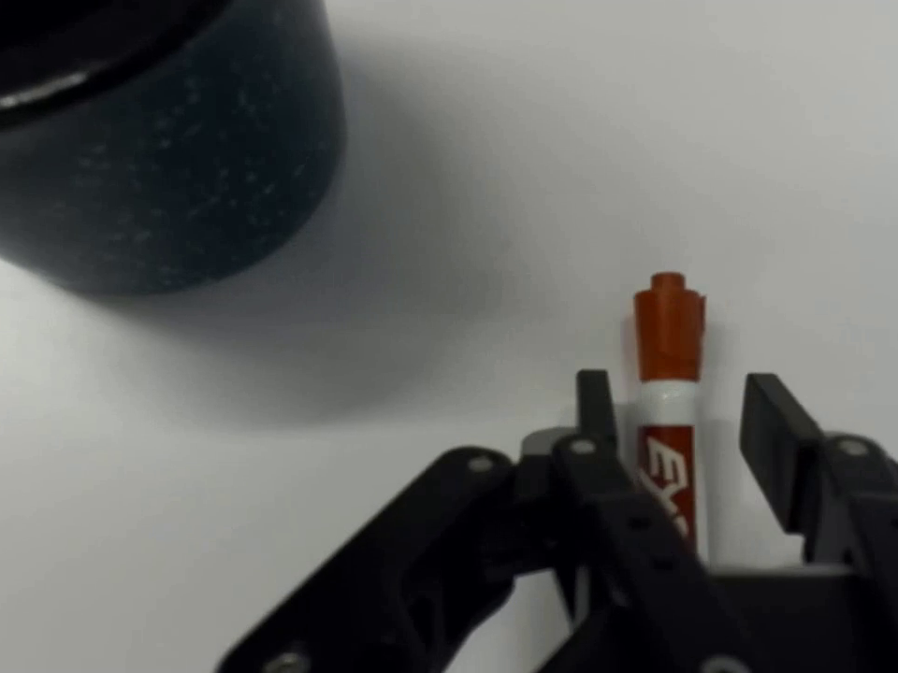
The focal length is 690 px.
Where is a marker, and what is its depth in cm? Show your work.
Position in the image: (668, 307)
Edge pixels: (637, 411), (697, 411)
Size in the image = 697 − 637 = 60 px
Actual size ≈ 1.5 cm
Depth = focal length × actual size ÷ size in the image = 690 × 1.5 ÷ 60 = 17.2 cm
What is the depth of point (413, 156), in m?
0.194
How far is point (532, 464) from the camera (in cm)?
13.0
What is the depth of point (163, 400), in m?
0.170
